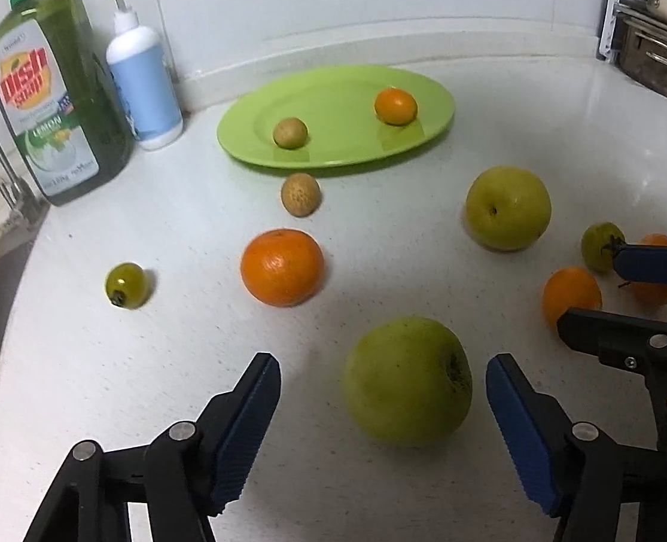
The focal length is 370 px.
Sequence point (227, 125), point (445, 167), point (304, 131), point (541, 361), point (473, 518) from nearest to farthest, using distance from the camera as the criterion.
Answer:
point (473, 518), point (541, 361), point (445, 167), point (304, 131), point (227, 125)

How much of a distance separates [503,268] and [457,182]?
0.283ft

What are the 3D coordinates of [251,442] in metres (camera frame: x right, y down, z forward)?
(-0.023, 0.045, 0.087)

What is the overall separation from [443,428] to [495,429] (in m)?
0.041

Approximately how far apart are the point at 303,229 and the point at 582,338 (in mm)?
174

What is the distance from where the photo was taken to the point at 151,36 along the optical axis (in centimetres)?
27.8

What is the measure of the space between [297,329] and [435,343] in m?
0.083

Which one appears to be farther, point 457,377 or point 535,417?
point 457,377

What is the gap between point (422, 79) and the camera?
342mm

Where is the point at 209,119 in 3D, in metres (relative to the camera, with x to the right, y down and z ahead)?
(-0.148, -0.173, 0.386)

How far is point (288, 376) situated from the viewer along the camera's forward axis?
0.168 meters

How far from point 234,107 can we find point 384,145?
17.5cm

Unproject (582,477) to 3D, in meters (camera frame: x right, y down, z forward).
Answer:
(0.046, 0.041, 0.050)

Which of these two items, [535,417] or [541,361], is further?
[541,361]

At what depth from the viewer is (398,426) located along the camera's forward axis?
0.113 m

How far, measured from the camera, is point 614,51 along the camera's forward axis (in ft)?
1.457

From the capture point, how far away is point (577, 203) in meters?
0.220

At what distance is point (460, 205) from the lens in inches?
9.13

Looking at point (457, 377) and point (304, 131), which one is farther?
point (304, 131)

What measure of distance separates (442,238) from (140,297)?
0.189 meters

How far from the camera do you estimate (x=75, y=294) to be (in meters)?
0.228

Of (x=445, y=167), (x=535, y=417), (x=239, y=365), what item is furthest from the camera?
(x=445, y=167)

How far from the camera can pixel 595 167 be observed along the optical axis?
247 millimetres
